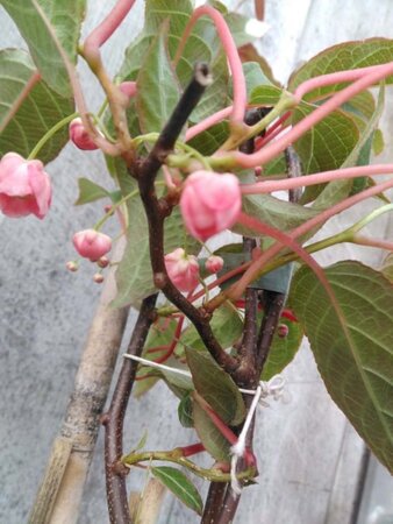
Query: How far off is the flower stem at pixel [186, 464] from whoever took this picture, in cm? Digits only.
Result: 35.2
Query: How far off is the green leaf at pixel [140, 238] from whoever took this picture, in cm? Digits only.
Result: 35.6
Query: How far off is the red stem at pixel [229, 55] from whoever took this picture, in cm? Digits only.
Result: 27.8
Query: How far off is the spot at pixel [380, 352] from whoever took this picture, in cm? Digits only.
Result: 34.7
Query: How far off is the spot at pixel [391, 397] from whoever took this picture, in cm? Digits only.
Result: 35.1
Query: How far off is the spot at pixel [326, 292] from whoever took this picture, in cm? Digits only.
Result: 35.1
